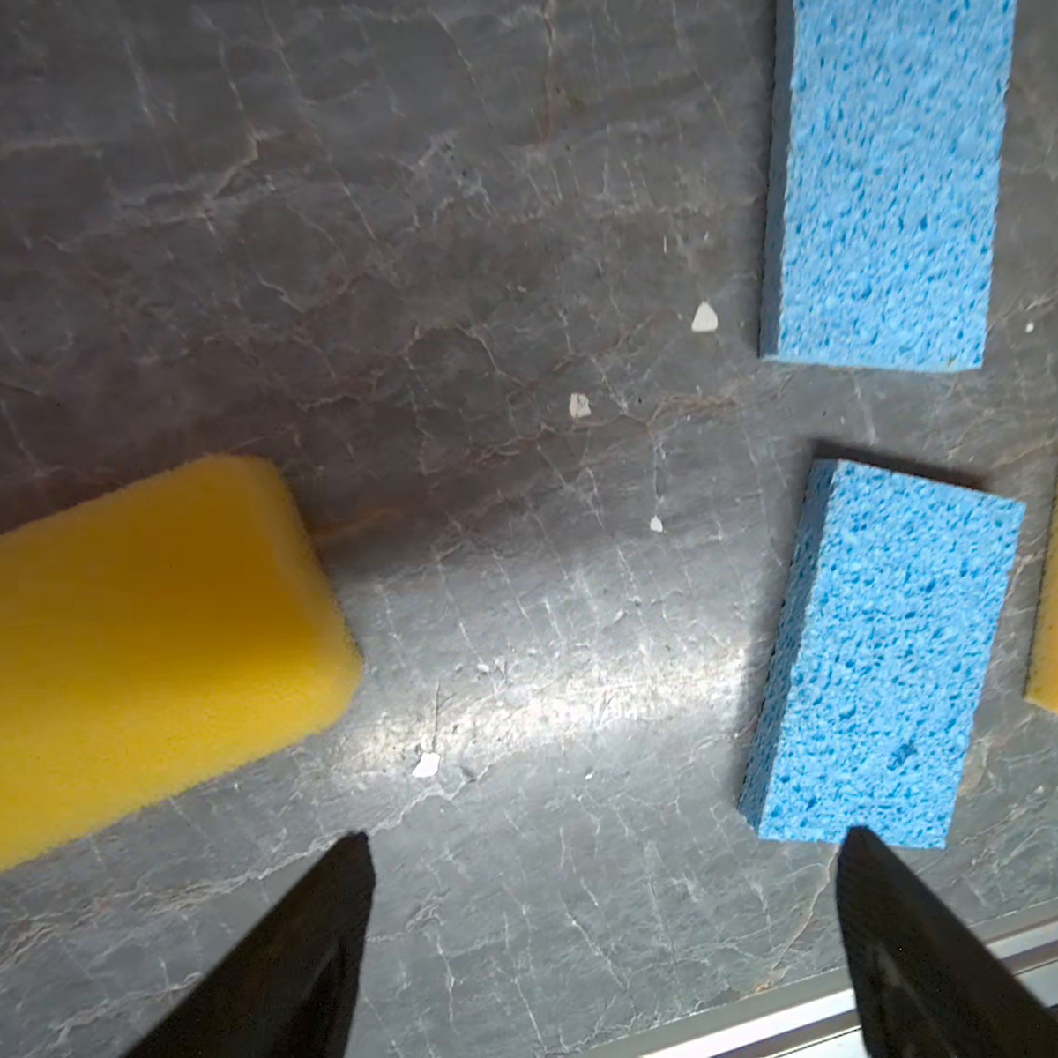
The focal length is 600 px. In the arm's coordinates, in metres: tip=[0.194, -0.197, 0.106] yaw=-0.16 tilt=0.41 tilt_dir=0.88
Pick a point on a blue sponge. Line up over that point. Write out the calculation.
Blue sponge: pixel (907, 545)
Spot straight below the gripper: (532, 658)
Offset right in the image: about 0.123 m
Offset up in the image: about 0.032 m
Image right, in the arm's axes = (cos(yaw), sin(yaw)) = (cos(-0.16), sin(-0.16)) = (0.987, -0.159)
Image up, in the arm's axes = (-sin(yaw), cos(yaw)) = (0.159, 0.987)
Move = offset right * image right + offset up * image up = 0.123 * (0.987, -0.159) + 0.032 * (0.159, 0.987) = (0.126, 0.012) m
New position = tip + move = (0.194, -0.197) + (0.126, 0.012) = (0.320, -0.185) m
Length of the move = sqrt(0.126^2 + 0.012^2) = 0.127 m
Lined up before the move (within 0.02 m)? 0.127 >= 0.02, so no
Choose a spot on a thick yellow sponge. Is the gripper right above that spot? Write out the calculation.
Thick yellow sponge: pixel (8, 692)
Spot straight below the gripper: (532, 658)
Offset right in the image: about -0.124 m
Offset up in the image: about 0.011 m, ignoring height (the point only appears below the landing spot because of the viewpoint)
Image right, in the arm's axes = (cos(yaw), sin(yaw)) = (cos(-0.16), sin(-0.16)) = (0.987, -0.159)
Image up, in the arm's axes = (-sin(yaw), cos(yaw)) = (0.159, 0.987)
Move = offset right * image right + offset up * image up = -0.124 * (0.987, -0.159) + 0.011 * (0.159, 0.987) = (-0.121, 0.031) m
New position = tip + move = (0.194, -0.197) + (-0.121, 0.031) = (0.073, -0.166) m
Length of the move = sqrt((-0.121)^2 + 0.031^2) = 0.125 m
Lined up (within 0.02 m)? 0.125 >= 0.02, so no
